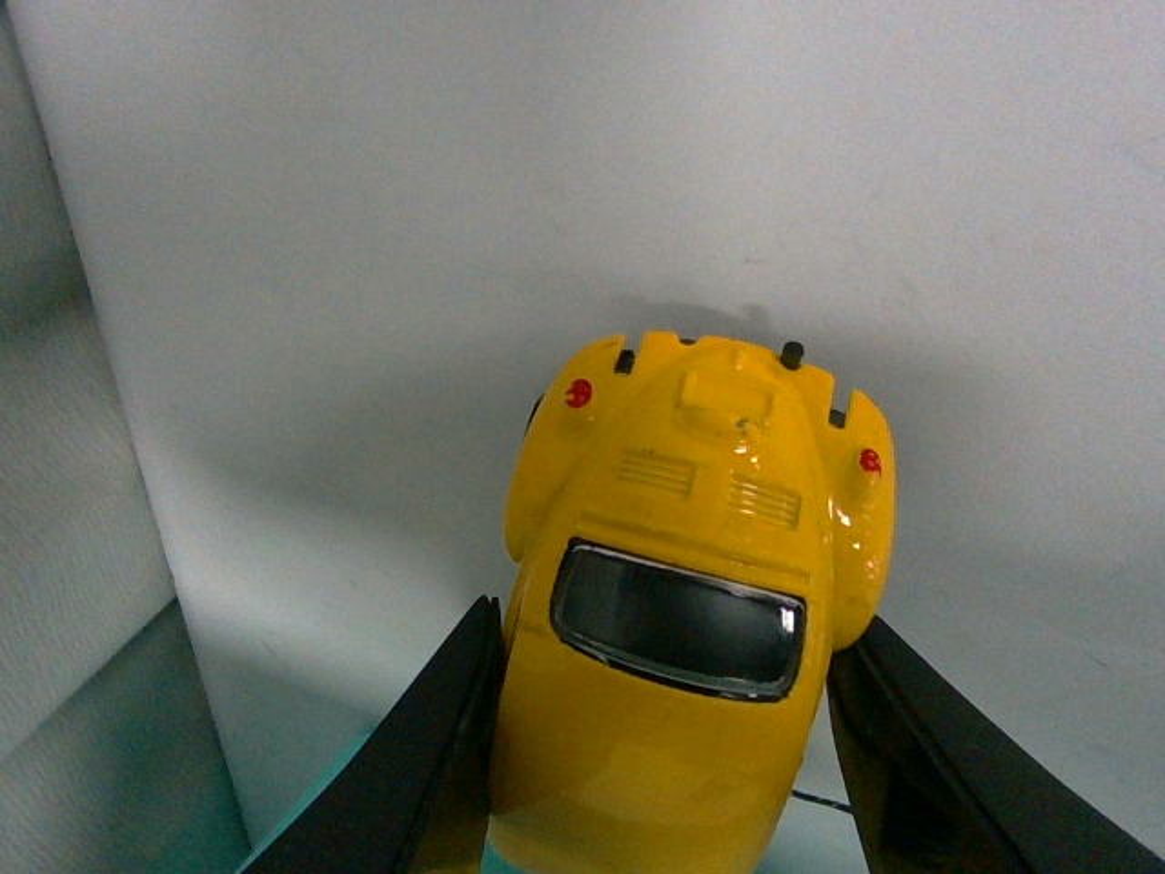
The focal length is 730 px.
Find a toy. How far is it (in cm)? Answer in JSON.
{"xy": [701, 514], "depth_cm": 7.3}
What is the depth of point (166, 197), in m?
0.114
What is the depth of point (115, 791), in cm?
17.3
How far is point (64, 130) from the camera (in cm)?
11.4
